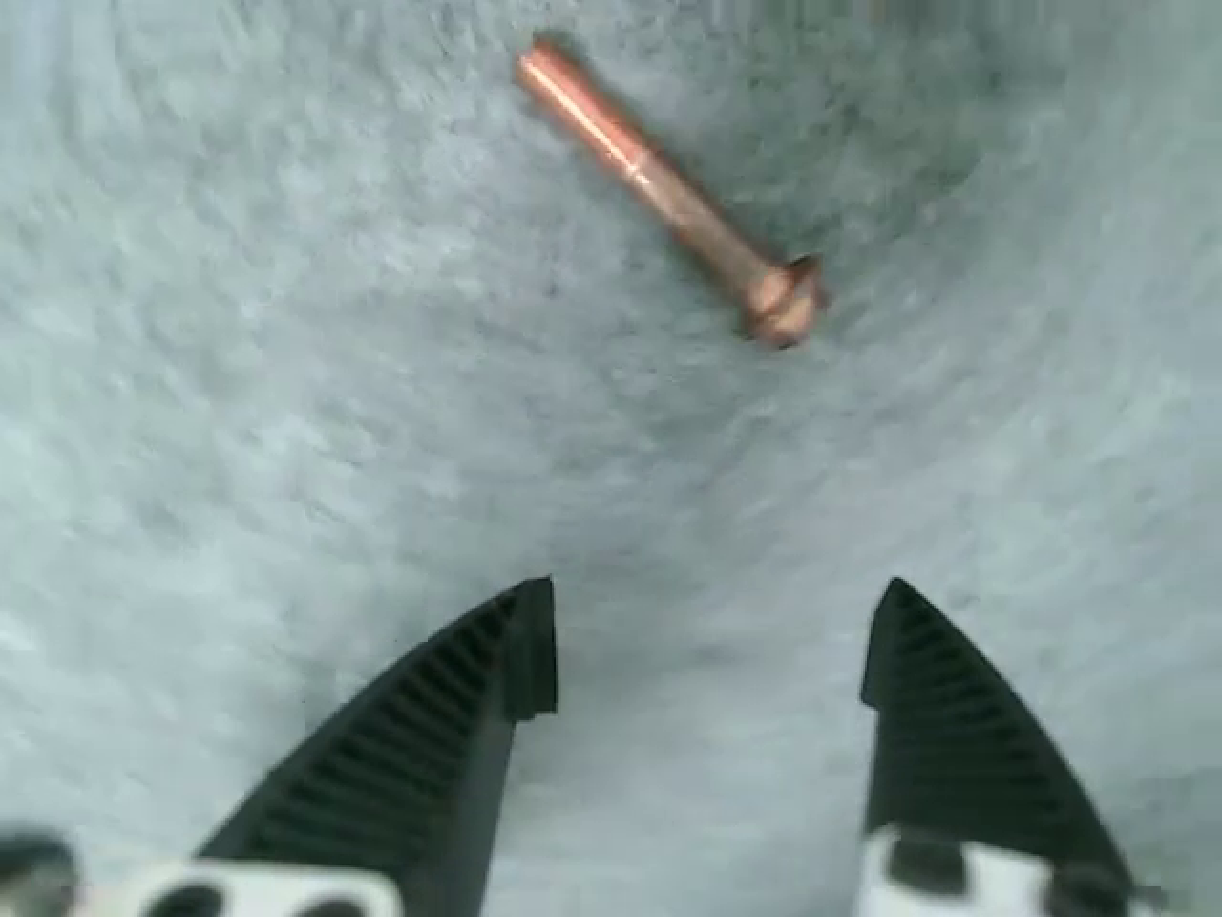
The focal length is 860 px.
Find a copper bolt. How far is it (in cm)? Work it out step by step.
Position in the image: (667, 193)
Edge pixels: (541, 36), (812, 326)
Span in pixels = √((812 - 541)² + (326 - 36)²) = 397 px
Actual span ≈ 7.6 cm
Depth = focal length × actual span / span in pixels = 860 × 7.6 / 397 = 16.5 cm
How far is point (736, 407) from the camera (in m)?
0.192
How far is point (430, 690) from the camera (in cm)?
10.5
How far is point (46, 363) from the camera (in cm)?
18.1
